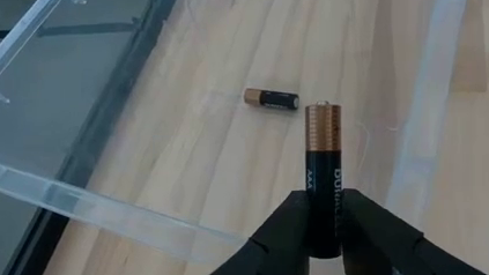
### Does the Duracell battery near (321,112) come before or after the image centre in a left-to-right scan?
after

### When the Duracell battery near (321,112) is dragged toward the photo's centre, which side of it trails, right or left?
right

